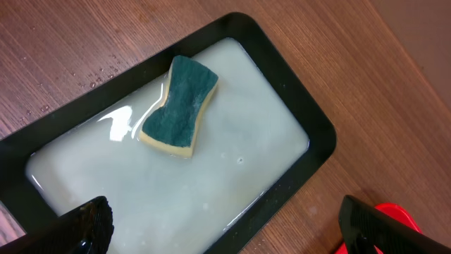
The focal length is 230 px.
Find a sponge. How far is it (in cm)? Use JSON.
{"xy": [168, 132], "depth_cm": 21.1}
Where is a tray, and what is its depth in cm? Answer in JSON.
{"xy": [235, 27], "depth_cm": 26.8}
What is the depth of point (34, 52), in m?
0.22
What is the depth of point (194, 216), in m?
0.23
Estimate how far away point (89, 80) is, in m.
0.23
